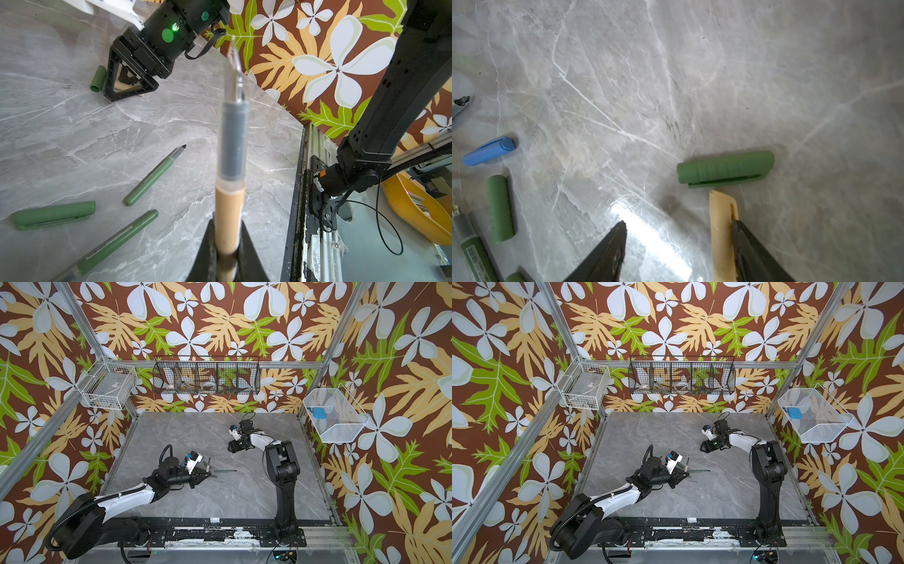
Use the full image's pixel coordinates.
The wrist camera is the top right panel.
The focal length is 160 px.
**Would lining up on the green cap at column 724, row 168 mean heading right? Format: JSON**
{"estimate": true}

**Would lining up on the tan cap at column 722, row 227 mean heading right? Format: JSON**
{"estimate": true}

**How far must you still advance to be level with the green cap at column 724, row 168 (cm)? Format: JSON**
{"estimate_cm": 1.8}

